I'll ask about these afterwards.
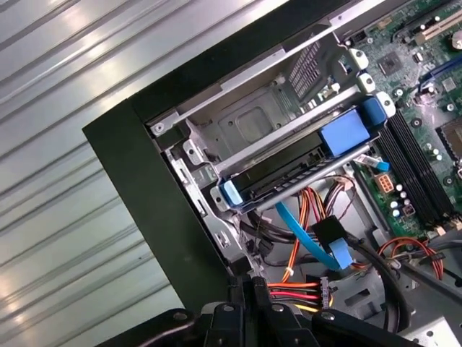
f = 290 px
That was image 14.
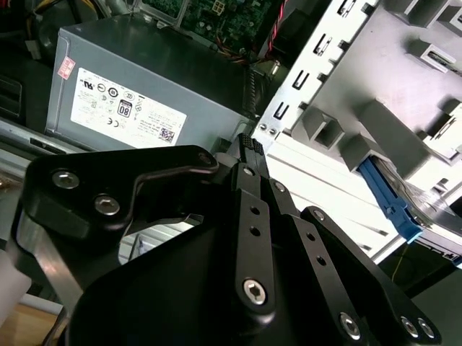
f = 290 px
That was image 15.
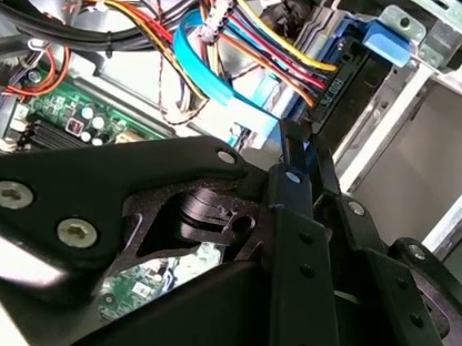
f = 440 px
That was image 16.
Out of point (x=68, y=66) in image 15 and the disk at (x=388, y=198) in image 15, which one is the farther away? The disk at (x=388, y=198) in image 15.
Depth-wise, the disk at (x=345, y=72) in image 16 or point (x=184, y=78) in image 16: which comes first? The disk at (x=345, y=72) in image 16.
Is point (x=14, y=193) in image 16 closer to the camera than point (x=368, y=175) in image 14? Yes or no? Yes.
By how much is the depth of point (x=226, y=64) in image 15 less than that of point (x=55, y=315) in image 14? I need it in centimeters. 7 centimeters.
